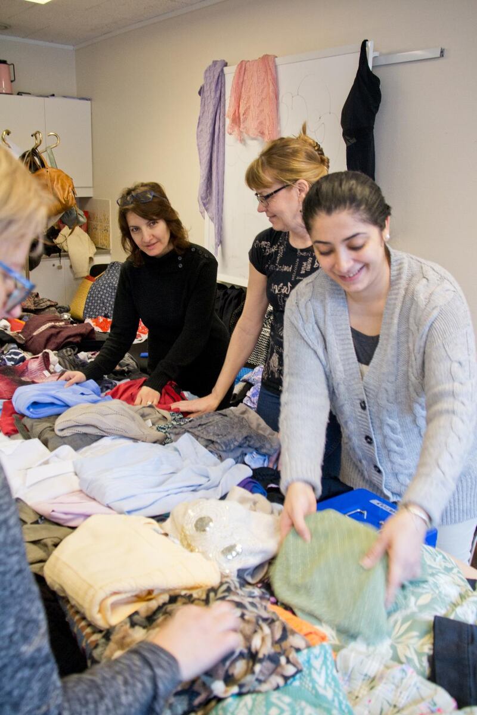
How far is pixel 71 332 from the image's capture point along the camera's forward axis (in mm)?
3420

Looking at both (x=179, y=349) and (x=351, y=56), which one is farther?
(x=351, y=56)

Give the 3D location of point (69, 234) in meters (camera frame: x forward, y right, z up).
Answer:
(5.13, -1.43, 1.04)

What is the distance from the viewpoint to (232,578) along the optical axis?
1.04m

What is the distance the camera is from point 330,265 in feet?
4.38

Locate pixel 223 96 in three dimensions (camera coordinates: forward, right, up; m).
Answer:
(3.97, -0.10, 1.71)

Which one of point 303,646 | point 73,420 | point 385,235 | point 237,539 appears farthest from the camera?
point 73,420

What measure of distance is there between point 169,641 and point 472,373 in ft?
2.49

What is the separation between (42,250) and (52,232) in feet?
15.3

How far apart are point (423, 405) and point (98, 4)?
4.24 metres

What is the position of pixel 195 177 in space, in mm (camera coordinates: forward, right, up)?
(4605, -324, 1366)

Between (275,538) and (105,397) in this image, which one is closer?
(275,538)

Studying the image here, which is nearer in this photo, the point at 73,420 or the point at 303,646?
the point at 303,646

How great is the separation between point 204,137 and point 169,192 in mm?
881

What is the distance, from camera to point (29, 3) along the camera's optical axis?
4336 millimetres

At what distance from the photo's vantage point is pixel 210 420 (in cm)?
177

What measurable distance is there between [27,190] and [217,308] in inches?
136

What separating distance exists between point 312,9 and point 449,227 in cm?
156

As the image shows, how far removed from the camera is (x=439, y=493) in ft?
3.53

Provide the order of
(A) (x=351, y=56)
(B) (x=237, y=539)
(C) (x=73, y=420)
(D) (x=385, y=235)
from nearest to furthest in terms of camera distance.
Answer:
(B) (x=237, y=539) < (D) (x=385, y=235) < (C) (x=73, y=420) < (A) (x=351, y=56)

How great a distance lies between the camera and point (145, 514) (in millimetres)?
1339

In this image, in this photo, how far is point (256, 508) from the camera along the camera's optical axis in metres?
1.32

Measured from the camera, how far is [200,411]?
2037mm
